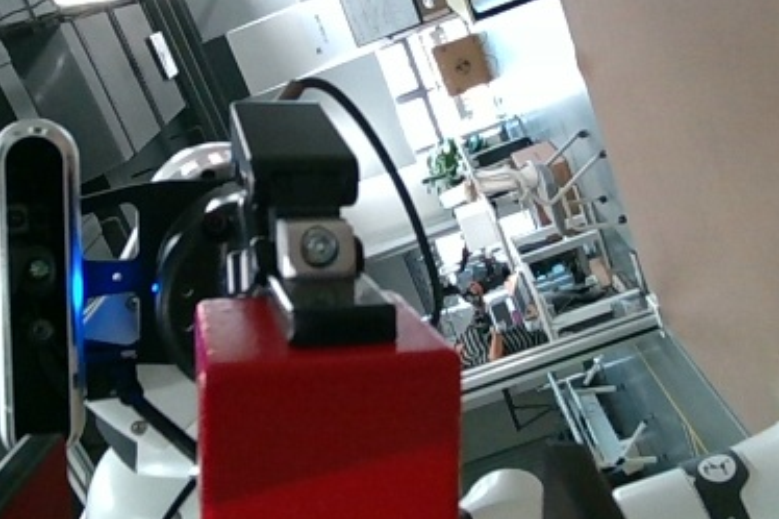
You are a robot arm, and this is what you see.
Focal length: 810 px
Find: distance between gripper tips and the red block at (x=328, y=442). That's about 2.1 cm.
